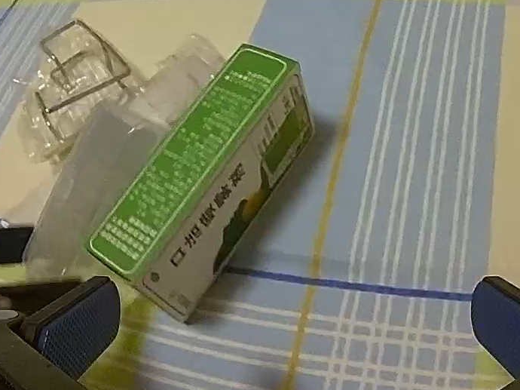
Q1. please estimate depth for the cardboard box located at (x=171, y=231)
A1. approximately 20.7 cm

Q2. wondering how long the cardboard box located at (x=171, y=231) is
A2. approximately 11.1 cm

